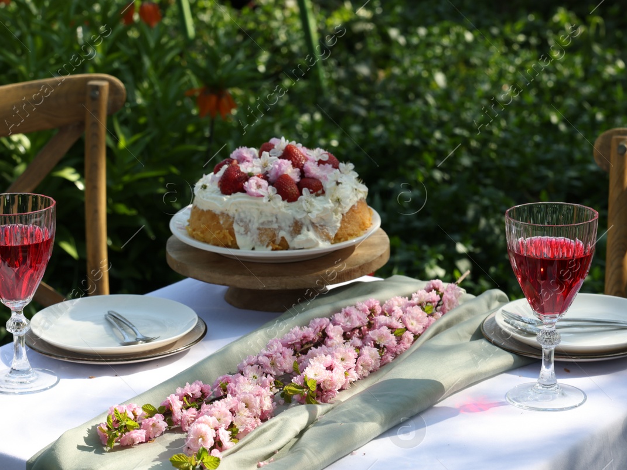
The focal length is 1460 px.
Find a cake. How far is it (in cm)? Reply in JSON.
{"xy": [280, 198], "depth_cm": 160.5}
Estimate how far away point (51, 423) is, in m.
1.391
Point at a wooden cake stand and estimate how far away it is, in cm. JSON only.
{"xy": [277, 275], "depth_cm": 163.5}
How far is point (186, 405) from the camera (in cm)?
137.7
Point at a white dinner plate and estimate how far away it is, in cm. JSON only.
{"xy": [266, 253], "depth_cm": 161.7}
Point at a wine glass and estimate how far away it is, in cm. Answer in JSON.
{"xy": [550, 284], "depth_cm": 137.7}
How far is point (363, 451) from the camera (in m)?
1.335
